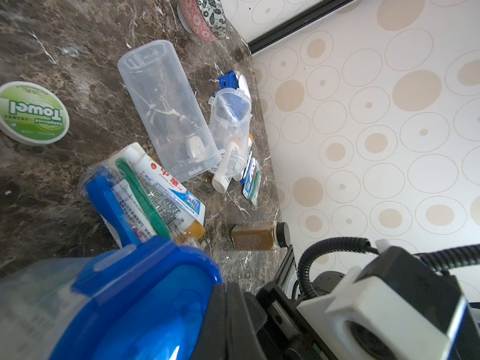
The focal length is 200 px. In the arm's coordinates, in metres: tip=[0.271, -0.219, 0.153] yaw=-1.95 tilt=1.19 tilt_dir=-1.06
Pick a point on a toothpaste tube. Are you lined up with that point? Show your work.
Toothpaste tube: at (147, 169)
Where the gripper would land, going straight down: (74, 276)
Offset right in the picture: about 0.020 m
Offset up in the picture: about 0.088 m
Picture right, in the arm's axes = (cos(yaw), sin(yaw)) = (cos(-1.95), sin(-1.95)) = (-0.370, -0.929)
Picture up, in the arm's axes = (-sin(yaw), cos(yaw)) = (0.929, -0.370)
Move = offset right * picture right + offset up * picture up = 0.020 * (-0.370, -0.929) + 0.088 * (0.929, -0.370) = (0.074, -0.051) m
Target = tip + move = (0.271, -0.219) + (0.074, -0.051) = (0.345, -0.270) m
Length of the move = sqrt(0.074^2 + (-0.051)^2) = 0.090 m
Lined up (within 0.02 m)? 0.090 >= 0.02, so no
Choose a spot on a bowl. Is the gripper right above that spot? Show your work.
Bowl: at (201, 15)
Where the gripper would land, going straight down: (74, 276)
Offset right in the picture: about 0.085 m
Offset up in the picture: about 0.365 m
Picture right, in the arm's axes = (cos(yaw), sin(yaw)) = (cos(-1.95), sin(-1.95)) = (-0.370, -0.929)
Picture up, in the arm's axes = (-sin(yaw), cos(yaw)) = (0.929, -0.370)
Move = offset right * picture right + offset up * picture up = 0.085 * (-0.370, -0.929) + 0.365 * (0.929, -0.370) = (0.308, -0.214) m
Target = tip + move = (0.271, -0.219) + (0.308, -0.214) = (0.579, -0.433) m
Length of the move = sqrt(0.308^2 + (-0.214)^2) = 0.375 m
Lined up (within 0.02 m)? 0.375 >= 0.02, so no
